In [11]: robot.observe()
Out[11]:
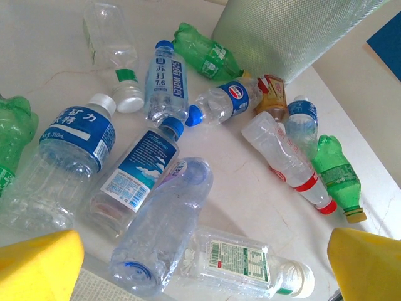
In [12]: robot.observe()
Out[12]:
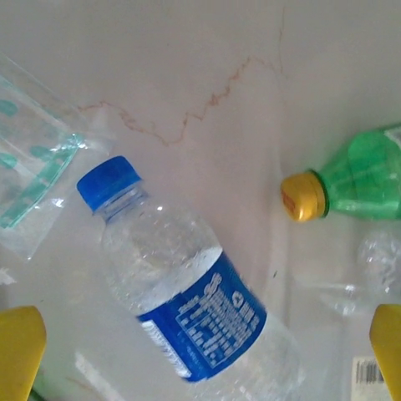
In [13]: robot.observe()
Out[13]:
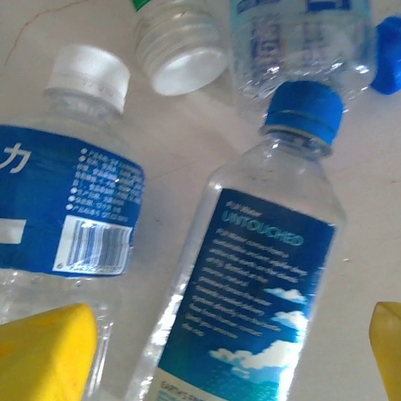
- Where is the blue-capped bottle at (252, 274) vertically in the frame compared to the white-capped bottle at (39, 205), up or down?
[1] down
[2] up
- 1
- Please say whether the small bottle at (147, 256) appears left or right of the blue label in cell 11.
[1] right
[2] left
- 1
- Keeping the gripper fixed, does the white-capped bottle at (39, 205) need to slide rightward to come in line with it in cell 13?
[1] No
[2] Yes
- 2
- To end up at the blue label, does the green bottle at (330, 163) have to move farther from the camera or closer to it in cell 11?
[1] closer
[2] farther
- 1
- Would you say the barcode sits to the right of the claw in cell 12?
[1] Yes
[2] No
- 2
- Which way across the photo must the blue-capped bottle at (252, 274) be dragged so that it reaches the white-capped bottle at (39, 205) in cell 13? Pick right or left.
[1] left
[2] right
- 1
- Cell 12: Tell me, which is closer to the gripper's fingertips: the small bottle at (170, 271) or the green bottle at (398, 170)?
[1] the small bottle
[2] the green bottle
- 1
